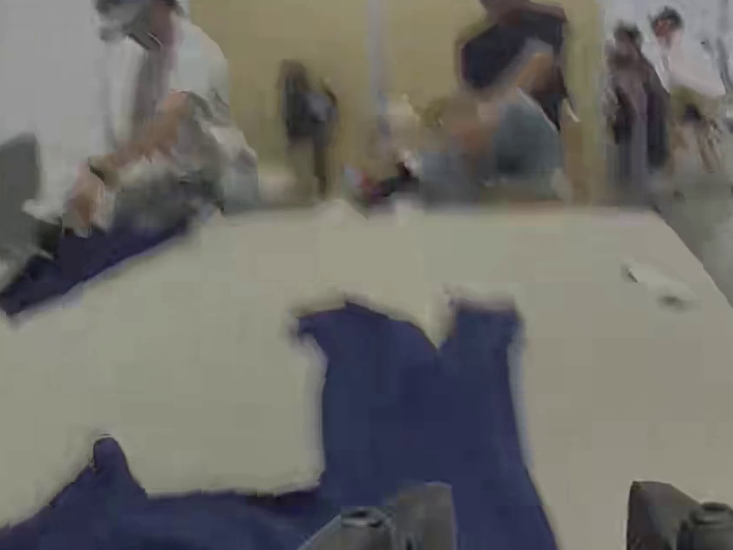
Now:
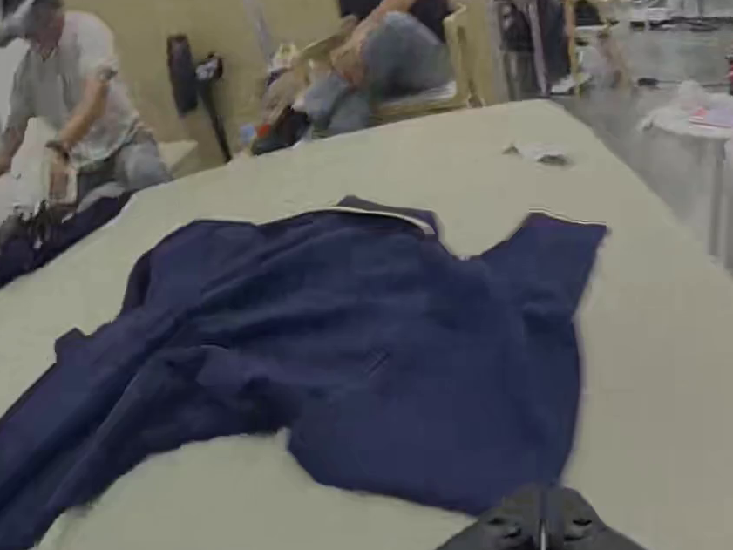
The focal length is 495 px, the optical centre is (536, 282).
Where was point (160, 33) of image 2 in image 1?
[277, 58]
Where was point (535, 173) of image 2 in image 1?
[654, 314]
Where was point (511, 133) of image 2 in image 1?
[626, 254]
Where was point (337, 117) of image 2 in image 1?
[442, 184]
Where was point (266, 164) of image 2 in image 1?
[373, 226]
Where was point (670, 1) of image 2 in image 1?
out of view
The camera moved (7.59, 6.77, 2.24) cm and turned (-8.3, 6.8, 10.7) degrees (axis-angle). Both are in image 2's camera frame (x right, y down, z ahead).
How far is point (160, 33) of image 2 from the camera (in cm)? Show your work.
Match in image 1: (277, 58)
Lens distortion: too large to triangulate
Depth ≈ 155.6 cm
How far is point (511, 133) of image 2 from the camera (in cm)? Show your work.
Match in image 1: (626, 254)
Lens distortion: small
Corrected for the turn = (626, 254) rotated by (8.3, -6.8, -10.7) degrees = (554, 171)
Parallax in x = 554 - 511 = 43 px
Pixels from centre = 554 - 536 = 18 px
Depth = (focal length · move right - pixels from centre · move ahead) / parallax = (495 · 7.59 - 18 · 2.24) / 43 = (3757.05 - 40.32) / 43 = 3716.73 / 43 = 86.4 cm
